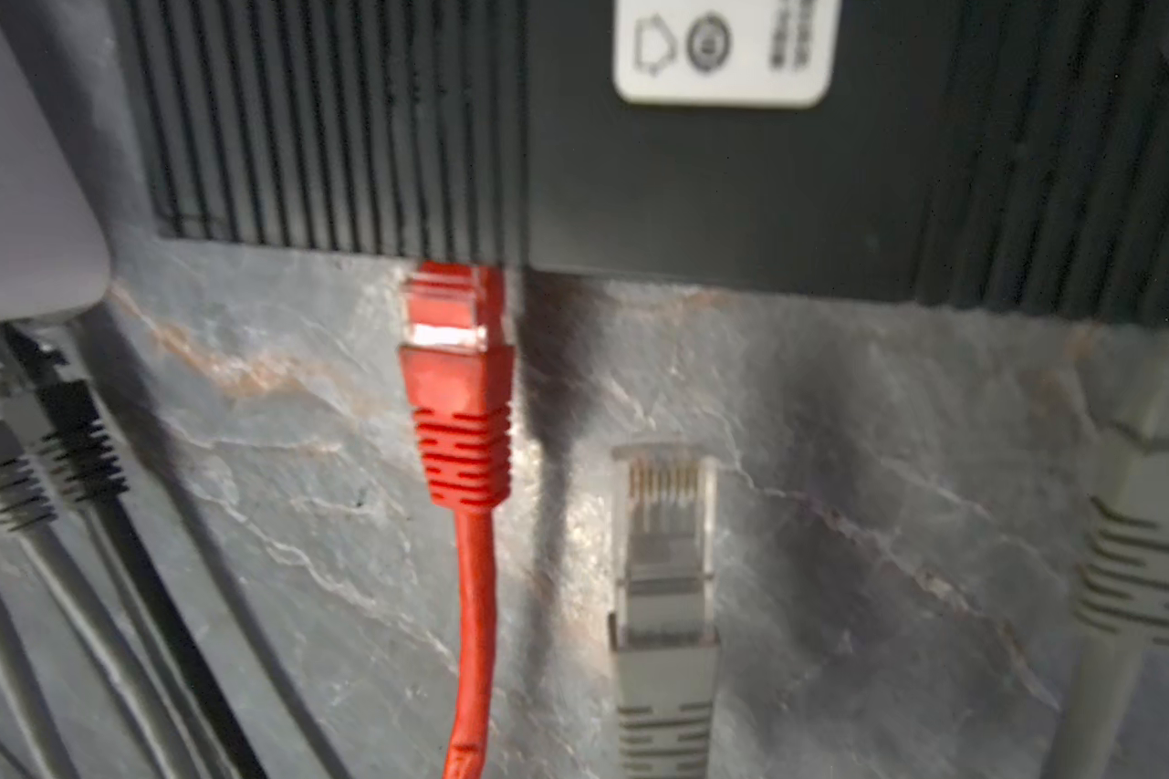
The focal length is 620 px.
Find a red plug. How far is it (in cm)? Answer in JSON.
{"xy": [455, 354], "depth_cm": 8.2}
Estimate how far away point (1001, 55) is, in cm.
5.0
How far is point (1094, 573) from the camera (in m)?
0.069
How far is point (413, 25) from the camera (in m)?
0.061
